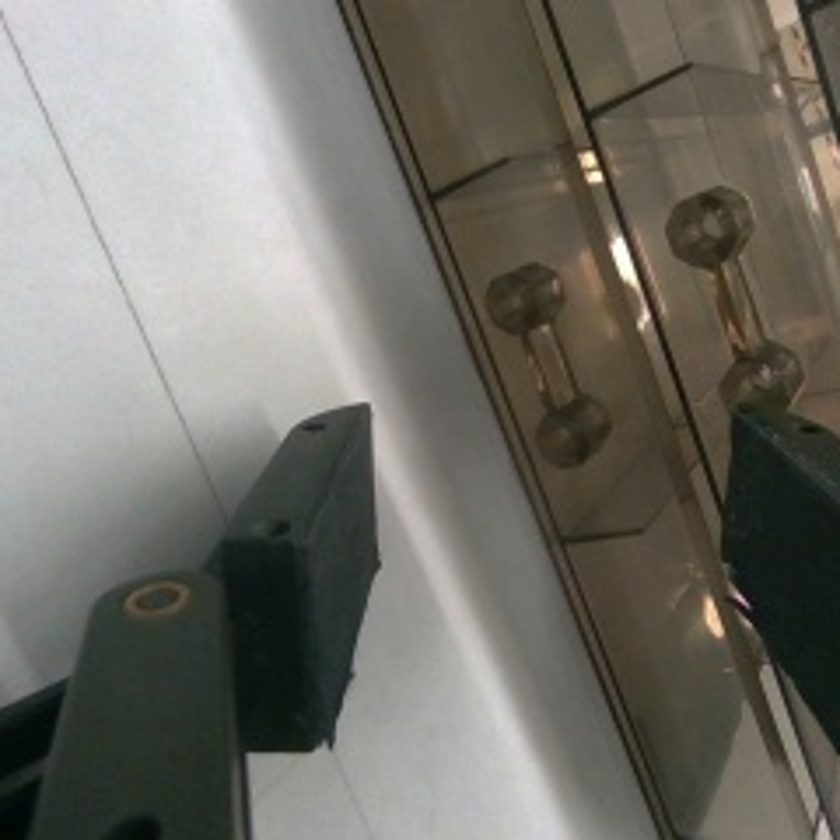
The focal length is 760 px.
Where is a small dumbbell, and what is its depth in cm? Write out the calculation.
Position in the image: (526, 292)
Edges: (515, 271), (583, 459)
Size in the image = sqrt((583 - 515)^2 + (459 - 271)^2) = 200 px
Actual size ≈ 3.5 cm
Depth = focal length * actual size / size in the image = 760 * 3.5 / 200 = 13.3 cm
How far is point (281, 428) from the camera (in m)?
0.11
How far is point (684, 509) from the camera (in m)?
0.14
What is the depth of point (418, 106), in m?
0.14
